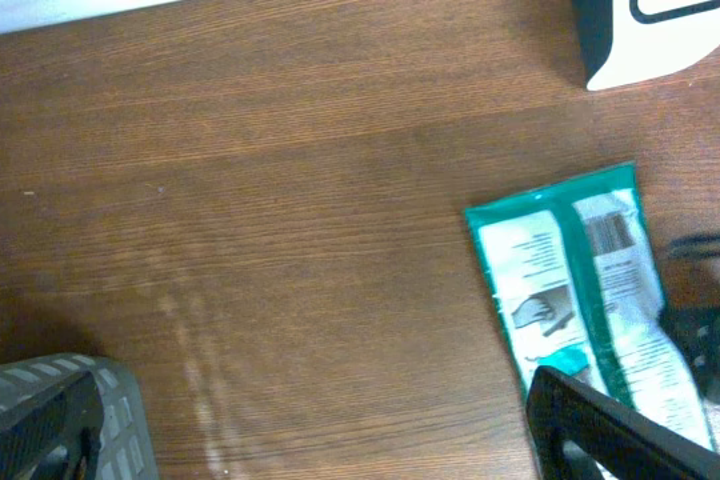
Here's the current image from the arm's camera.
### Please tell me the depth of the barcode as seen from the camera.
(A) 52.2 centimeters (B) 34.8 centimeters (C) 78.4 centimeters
B

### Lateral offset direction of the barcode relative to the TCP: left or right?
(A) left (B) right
B

